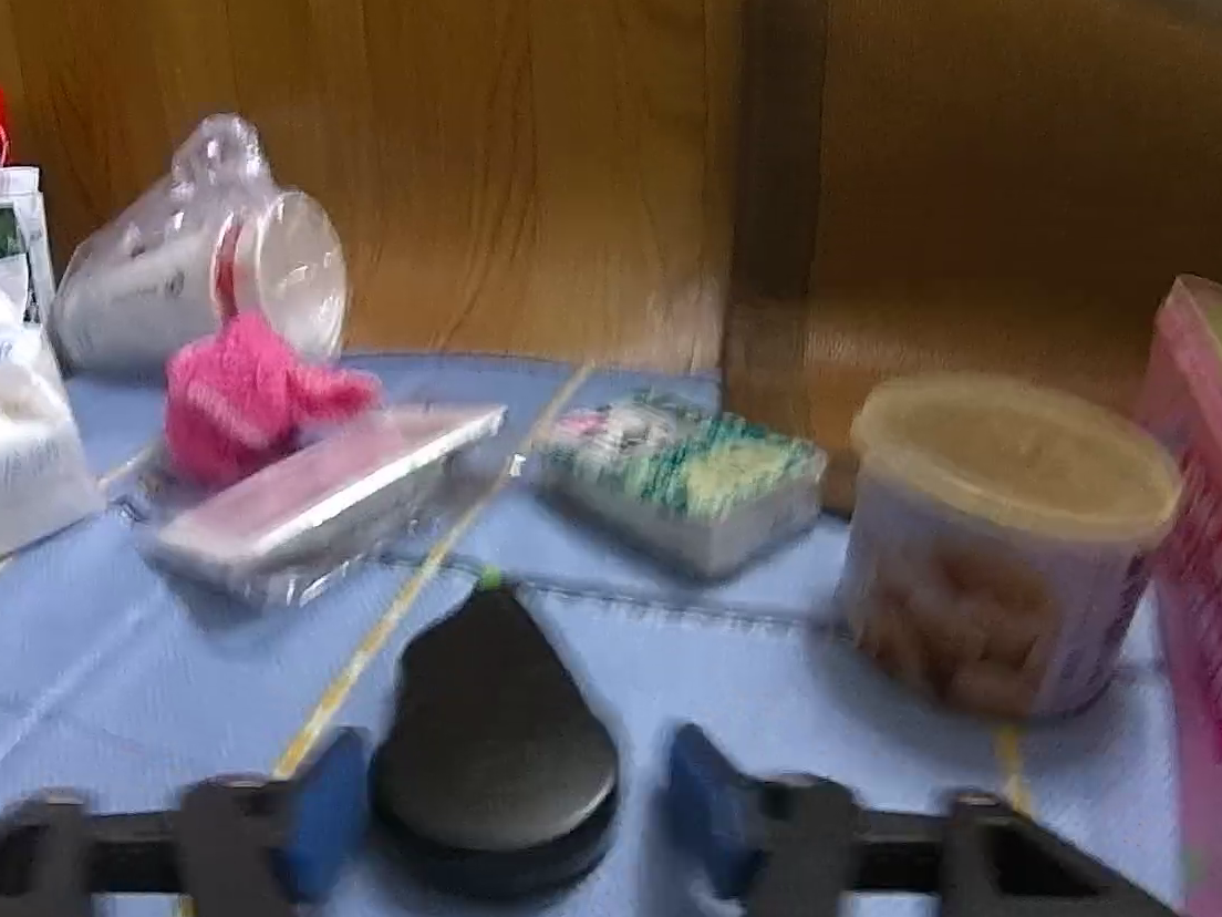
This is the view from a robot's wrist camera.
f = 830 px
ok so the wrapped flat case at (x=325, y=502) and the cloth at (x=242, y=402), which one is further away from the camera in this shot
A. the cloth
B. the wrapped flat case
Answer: A
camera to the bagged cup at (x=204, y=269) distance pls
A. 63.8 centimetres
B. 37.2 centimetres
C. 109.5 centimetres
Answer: B
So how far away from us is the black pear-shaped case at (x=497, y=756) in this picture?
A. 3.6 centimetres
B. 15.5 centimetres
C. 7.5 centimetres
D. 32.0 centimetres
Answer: B
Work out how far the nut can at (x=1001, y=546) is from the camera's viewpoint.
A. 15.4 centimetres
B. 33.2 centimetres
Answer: A
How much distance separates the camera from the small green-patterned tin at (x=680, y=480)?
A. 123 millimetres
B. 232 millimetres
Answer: B
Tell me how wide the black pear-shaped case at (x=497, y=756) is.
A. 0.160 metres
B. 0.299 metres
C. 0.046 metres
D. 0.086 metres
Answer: C
